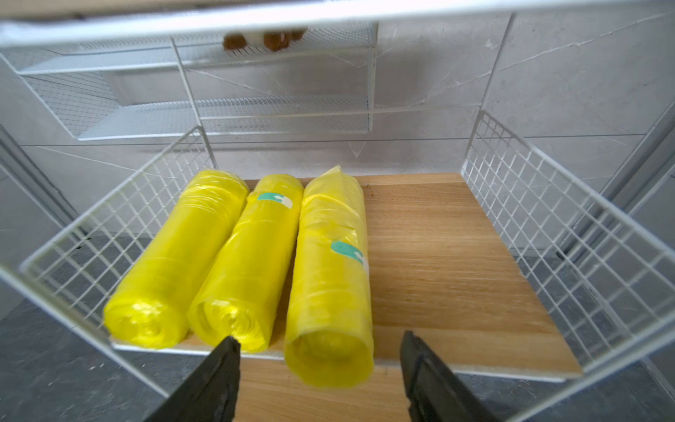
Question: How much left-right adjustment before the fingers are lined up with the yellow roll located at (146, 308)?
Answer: 9.7 cm left

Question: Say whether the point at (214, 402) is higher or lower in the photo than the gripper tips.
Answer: lower

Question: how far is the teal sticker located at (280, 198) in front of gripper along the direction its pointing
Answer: 11.2 cm

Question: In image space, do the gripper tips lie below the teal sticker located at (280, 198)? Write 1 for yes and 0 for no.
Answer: 1

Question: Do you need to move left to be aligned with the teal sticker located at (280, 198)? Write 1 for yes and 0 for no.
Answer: 1

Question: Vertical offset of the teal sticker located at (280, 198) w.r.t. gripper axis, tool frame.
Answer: 1.1 cm up

